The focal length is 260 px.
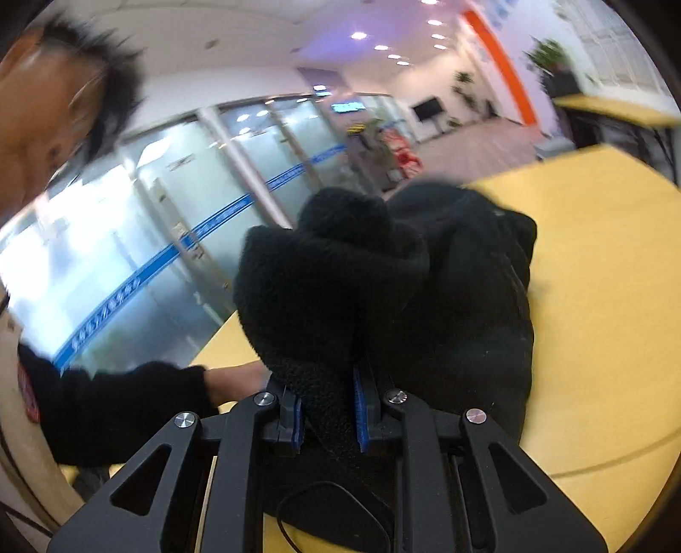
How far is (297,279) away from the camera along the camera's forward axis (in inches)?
3.47

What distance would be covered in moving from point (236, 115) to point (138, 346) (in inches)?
101.67

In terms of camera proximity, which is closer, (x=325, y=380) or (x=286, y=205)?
(x=325, y=380)

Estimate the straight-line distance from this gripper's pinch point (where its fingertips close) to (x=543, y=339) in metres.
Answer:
0.320

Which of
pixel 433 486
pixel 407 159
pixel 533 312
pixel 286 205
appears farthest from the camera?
pixel 407 159

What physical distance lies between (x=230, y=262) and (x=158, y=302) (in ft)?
2.365

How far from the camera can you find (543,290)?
325 mm

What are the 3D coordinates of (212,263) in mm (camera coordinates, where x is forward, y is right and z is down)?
(1928, -923, -97)

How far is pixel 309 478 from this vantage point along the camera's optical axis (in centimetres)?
20.0

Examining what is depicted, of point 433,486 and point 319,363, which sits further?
point 319,363

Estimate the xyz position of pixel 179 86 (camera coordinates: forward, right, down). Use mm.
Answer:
(1798, -1508, -1900)

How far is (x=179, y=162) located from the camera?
6.081 feet

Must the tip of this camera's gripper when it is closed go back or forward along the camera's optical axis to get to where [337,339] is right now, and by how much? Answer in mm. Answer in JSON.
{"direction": "back", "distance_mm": 36}

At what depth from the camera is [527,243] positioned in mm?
248

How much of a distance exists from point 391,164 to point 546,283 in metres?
4.734

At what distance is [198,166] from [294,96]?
2332 millimetres

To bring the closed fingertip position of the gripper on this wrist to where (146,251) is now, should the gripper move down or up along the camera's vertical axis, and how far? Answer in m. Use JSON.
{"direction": "up", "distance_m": 0.213}

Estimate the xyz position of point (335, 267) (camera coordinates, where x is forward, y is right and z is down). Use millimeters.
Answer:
(87, 2, -3)

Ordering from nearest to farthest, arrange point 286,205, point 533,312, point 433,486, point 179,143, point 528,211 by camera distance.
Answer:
1. point 433,486
2. point 533,312
3. point 528,211
4. point 179,143
5. point 286,205

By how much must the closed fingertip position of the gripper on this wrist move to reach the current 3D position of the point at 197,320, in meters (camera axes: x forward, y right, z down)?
(1.634, -0.985, 0.300)

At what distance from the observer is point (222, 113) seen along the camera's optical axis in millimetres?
2318

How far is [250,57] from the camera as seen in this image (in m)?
2.475

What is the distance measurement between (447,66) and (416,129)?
78.27 inches

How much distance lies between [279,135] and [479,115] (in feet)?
16.607

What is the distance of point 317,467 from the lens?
0.674ft

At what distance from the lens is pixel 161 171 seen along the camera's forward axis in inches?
67.27
